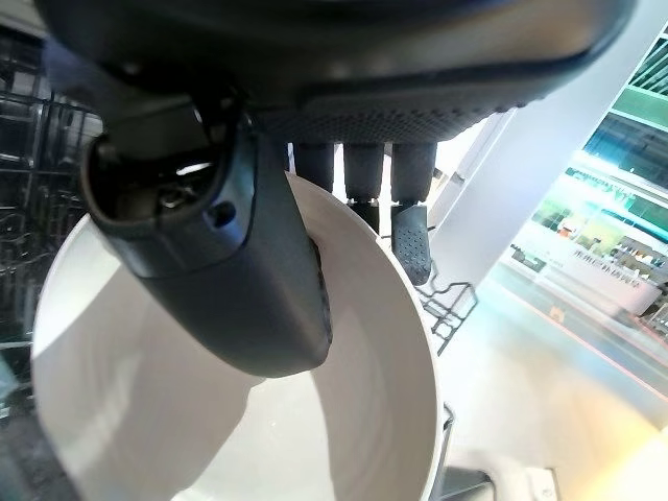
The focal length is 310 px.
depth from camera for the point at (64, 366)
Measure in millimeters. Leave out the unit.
128
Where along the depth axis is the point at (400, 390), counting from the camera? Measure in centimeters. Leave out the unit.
11.1
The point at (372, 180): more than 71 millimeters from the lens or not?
Yes.
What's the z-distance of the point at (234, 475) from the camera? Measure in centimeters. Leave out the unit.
13.0
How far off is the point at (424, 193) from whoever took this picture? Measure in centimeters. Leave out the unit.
12.8
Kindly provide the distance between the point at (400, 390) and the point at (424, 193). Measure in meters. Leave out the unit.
0.076
